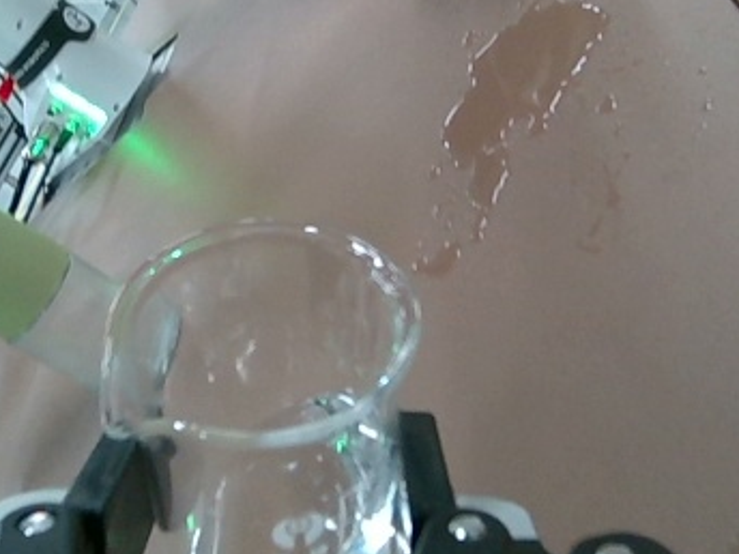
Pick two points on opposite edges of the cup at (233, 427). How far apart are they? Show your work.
Physical size: about 5.2 cm
Opposite edges: (106, 421), (395, 436)
Size in pixels = sqrt((395 - 106)^2 + (436 - 421)^2) = 289 px
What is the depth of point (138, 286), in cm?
19.7
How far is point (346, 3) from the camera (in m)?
0.716
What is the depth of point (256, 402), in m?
0.178
